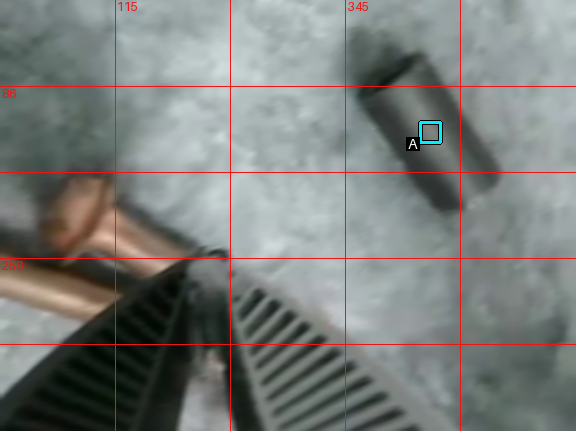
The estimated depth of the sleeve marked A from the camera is 6 in.
